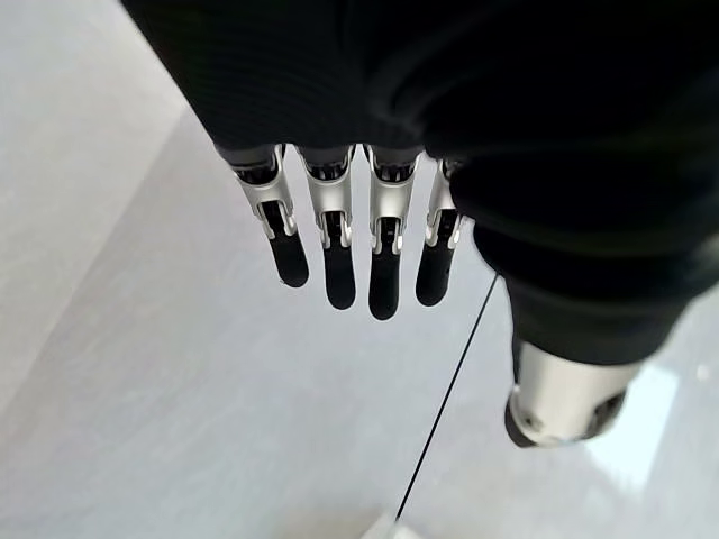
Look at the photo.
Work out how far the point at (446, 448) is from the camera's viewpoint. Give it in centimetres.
It's 61.0 cm away.
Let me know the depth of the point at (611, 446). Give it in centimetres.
It's about 55.9 cm away.
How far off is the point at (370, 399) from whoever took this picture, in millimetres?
Roughly 661 mm.
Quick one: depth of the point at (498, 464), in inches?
Close to 23.1 in.
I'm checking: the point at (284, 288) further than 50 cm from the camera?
Yes.
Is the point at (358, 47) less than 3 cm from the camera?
No.
